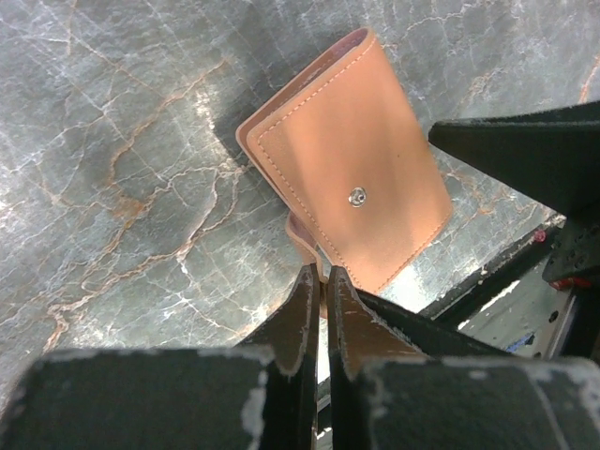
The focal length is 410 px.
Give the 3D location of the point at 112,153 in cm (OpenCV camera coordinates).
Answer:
(-6.7, -2.6, 15.0)

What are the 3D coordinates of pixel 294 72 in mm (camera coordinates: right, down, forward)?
(-2, -64, 172)

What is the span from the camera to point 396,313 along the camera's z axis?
14.0 centimetres

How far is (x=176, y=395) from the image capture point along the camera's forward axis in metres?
0.032

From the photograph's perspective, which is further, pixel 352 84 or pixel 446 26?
pixel 446 26

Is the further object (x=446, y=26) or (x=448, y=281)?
(x=448, y=281)

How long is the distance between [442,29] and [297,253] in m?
0.134

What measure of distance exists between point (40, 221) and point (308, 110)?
103mm

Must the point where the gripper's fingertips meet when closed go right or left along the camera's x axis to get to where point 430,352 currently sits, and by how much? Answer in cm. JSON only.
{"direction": "right", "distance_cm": 3.3}

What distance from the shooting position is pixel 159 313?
6.87 inches

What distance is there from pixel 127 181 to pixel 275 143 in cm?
5.6

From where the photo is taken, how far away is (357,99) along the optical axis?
0.165 metres

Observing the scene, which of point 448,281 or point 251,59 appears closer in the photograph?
point 251,59

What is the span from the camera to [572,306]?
0.160m

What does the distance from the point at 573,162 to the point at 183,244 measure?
165 millimetres

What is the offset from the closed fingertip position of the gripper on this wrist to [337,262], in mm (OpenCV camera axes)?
(8, -2, 36)

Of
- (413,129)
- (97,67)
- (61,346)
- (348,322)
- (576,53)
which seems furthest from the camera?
(576,53)

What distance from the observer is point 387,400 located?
0.102ft

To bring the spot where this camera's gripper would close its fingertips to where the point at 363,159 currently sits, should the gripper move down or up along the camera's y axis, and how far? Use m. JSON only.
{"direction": "up", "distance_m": 0.047}

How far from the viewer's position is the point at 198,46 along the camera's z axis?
15.2 cm

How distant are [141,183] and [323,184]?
7.0 cm

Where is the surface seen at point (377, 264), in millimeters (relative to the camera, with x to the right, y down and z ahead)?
(38, 19, 194)

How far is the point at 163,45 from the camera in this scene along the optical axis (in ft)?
0.483

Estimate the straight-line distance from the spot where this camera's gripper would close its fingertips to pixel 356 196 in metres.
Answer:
0.045

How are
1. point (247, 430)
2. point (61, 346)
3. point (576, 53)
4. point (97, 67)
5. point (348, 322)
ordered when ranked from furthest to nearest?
point (576, 53), point (61, 346), point (97, 67), point (348, 322), point (247, 430)

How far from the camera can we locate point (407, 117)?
0.180 meters

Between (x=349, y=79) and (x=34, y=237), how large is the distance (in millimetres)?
128
